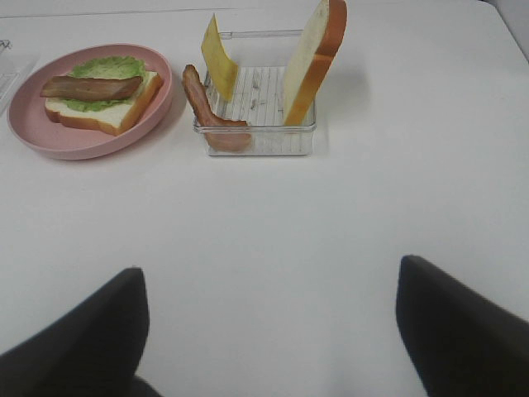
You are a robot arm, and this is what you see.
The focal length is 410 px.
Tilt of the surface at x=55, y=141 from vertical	84 degrees
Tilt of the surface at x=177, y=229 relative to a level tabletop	0 degrees
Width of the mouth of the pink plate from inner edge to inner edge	199 mm
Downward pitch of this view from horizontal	52 degrees
